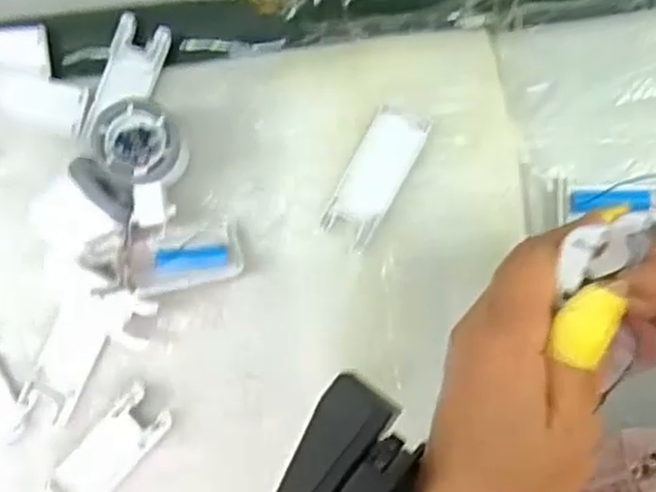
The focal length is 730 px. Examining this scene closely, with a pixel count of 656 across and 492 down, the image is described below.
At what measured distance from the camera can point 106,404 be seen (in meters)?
0.56

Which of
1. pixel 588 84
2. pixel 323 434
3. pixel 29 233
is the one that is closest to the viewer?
pixel 323 434

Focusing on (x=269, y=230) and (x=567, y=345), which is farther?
(x=269, y=230)

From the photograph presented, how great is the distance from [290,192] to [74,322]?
190 millimetres

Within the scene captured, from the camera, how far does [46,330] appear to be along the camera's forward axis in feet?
1.84

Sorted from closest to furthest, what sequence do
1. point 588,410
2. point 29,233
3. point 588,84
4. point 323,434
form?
point 588,410, point 323,434, point 588,84, point 29,233

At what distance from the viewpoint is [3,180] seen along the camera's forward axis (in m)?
0.57

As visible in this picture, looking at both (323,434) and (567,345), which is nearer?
(567,345)

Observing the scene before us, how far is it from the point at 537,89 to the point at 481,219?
98 millimetres

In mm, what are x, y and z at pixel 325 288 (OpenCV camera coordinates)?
(-2, 30, 516)

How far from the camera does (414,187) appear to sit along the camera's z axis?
1.662 feet

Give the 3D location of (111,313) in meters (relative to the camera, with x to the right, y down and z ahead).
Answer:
(-0.159, 0.050, 0.550)

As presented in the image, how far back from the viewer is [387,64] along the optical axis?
519mm

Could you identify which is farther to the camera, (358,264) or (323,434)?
(358,264)

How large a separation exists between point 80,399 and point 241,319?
13.7 cm

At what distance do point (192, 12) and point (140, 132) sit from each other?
0.375 ft

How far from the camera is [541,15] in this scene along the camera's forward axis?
504mm

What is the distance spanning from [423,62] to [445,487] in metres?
0.33

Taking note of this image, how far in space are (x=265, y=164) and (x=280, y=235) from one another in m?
0.05

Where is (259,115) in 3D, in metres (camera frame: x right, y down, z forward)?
(-0.050, -0.095, 0.537)

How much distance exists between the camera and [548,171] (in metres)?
0.49

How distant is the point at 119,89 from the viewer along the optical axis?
22.05 inches

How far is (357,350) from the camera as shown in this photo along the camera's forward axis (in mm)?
509
